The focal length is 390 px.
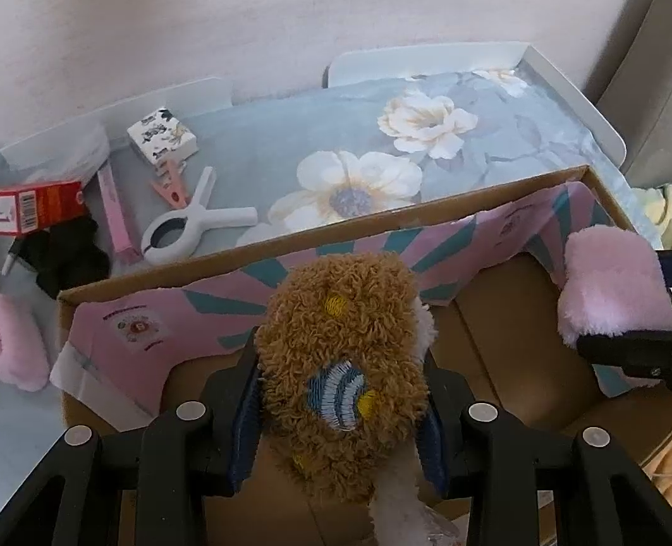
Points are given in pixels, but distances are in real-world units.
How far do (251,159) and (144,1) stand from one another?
18.0 centimetres

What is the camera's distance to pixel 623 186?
333 mm

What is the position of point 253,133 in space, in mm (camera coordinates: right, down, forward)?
(-76, -128, 342)

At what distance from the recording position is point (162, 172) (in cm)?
31.5

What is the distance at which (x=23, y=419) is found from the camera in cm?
20.9

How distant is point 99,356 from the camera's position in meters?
0.177

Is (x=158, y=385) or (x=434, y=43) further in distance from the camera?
(x=434, y=43)

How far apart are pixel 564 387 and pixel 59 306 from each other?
33.1 centimetres

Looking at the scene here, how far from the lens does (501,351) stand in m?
0.265

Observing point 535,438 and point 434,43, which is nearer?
point 535,438

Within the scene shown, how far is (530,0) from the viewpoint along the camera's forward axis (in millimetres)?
317

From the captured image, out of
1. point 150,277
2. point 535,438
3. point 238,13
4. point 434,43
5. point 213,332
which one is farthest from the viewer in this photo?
point 434,43

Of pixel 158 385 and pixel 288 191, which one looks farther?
pixel 288 191

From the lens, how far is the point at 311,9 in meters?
0.298

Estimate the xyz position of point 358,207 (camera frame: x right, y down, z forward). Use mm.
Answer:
(18, -53, 322)

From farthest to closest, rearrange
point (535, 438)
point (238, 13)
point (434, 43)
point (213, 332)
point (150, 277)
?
point (434, 43)
point (238, 13)
point (213, 332)
point (150, 277)
point (535, 438)

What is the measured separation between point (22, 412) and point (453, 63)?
534mm

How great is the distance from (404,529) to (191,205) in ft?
0.923

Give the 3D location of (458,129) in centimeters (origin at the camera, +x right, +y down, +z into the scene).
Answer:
(12.3, -14.2, 36.2)

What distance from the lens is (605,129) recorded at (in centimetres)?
32.7

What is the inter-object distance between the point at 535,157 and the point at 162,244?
0.357 metres

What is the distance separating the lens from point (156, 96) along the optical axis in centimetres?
33.2

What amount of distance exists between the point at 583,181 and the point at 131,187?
0.354m
